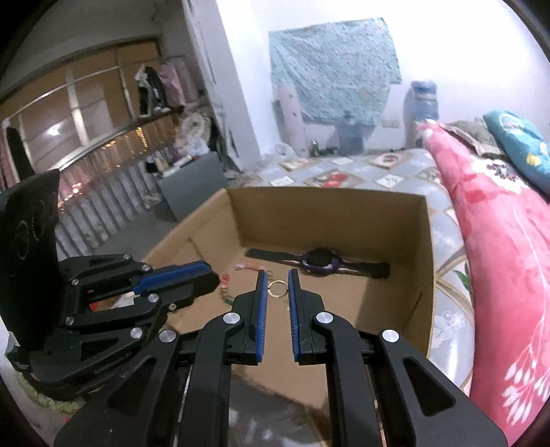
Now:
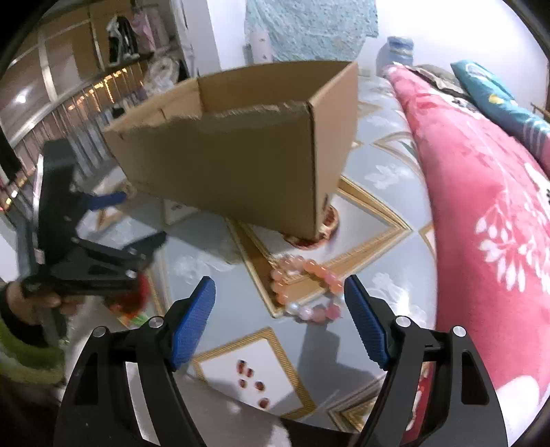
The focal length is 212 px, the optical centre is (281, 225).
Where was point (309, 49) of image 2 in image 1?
[337, 103]
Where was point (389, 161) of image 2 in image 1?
[445, 308]
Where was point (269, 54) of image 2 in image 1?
[298, 111]
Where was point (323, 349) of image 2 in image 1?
out of view
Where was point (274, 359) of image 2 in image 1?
out of view
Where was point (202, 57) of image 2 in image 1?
[232, 116]
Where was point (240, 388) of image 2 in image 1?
out of view
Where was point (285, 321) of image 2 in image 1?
out of view
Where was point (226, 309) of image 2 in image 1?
out of view
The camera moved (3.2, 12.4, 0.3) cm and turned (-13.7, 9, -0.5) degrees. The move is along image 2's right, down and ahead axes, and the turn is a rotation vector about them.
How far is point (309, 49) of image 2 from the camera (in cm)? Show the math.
Same point in image 1: (337, 103)
Lens distortion: too large to triangulate
Estimated depth ≈ 153.6 cm
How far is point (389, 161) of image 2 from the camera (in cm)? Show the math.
Same point in image 1: (445, 308)
Lens distortion: too large to triangulate
Estimated depth ≈ 21.7 cm
